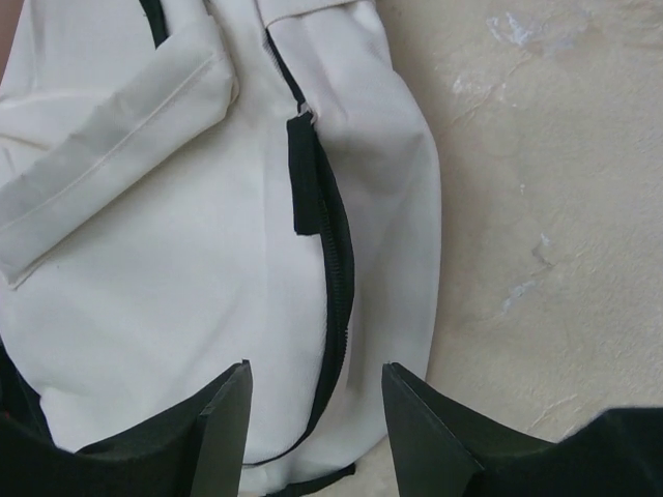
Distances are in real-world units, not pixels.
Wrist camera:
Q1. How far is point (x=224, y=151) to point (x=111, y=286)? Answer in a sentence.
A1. The segment joining point (x=224, y=151) and point (x=111, y=286) has a length of 11.1 cm.

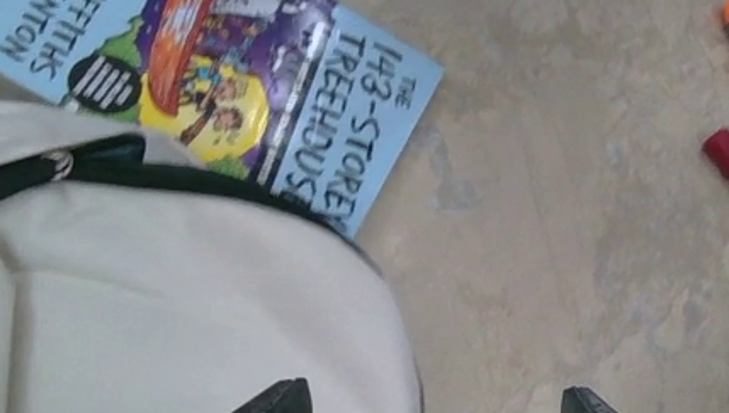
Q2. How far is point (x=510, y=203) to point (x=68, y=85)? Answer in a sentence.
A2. The segment joining point (x=510, y=203) and point (x=68, y=85) has a length of 23.4 cm.

